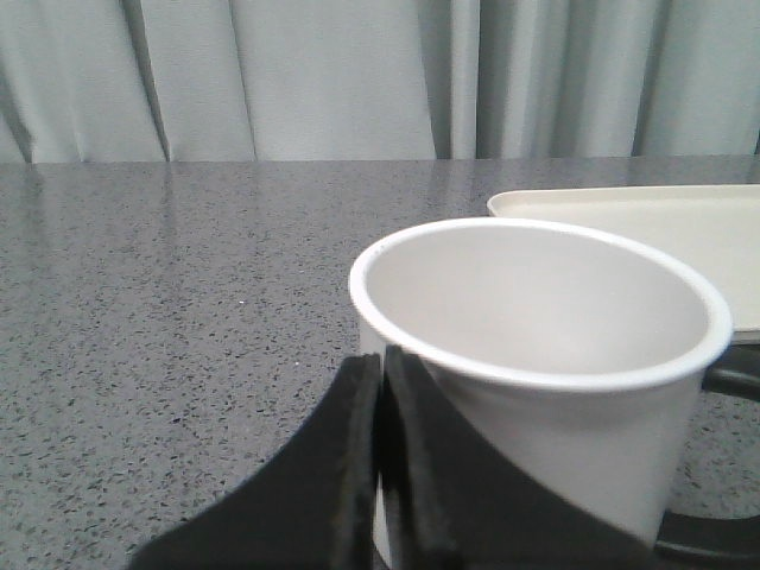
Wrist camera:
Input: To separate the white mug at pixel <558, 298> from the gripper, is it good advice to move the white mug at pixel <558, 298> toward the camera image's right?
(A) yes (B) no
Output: (A) yes
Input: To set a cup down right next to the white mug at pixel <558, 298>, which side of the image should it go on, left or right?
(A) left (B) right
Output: (B) right
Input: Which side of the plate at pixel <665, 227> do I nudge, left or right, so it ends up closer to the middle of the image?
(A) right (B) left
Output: (A) right
